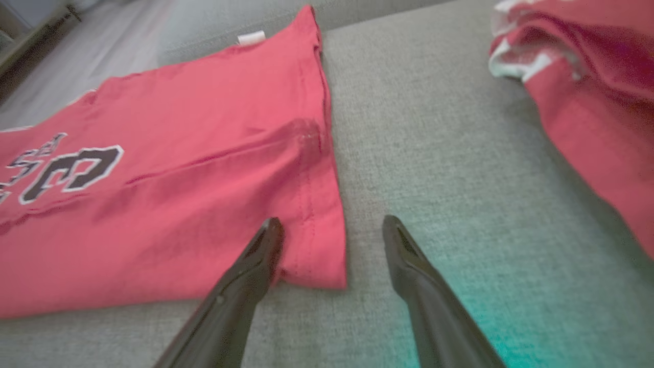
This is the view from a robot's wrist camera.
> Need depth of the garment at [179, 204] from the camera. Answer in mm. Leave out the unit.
118
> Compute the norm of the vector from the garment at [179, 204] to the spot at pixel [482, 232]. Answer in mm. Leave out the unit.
131
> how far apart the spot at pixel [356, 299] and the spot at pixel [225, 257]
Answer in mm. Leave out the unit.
56
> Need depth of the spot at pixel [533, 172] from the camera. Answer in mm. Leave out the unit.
102
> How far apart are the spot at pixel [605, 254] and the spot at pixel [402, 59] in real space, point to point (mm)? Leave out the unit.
146
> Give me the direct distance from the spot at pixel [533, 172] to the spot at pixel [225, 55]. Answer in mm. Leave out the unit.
261
